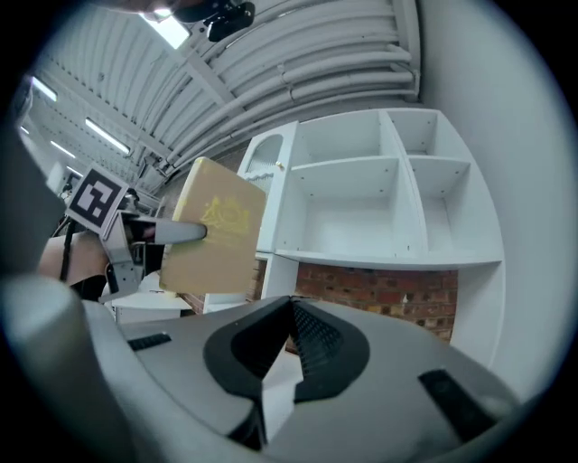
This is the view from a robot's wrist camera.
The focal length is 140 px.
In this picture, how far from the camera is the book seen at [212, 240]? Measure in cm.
It's 21.4 cm away.
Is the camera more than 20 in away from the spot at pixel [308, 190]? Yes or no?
yes
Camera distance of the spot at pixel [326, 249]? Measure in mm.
It's roughly 596 mm from the lens.
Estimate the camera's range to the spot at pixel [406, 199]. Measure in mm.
Maybe 321 mm.
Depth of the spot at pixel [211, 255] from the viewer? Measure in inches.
Around 8.4 in.
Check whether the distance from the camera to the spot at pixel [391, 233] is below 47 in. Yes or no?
yes
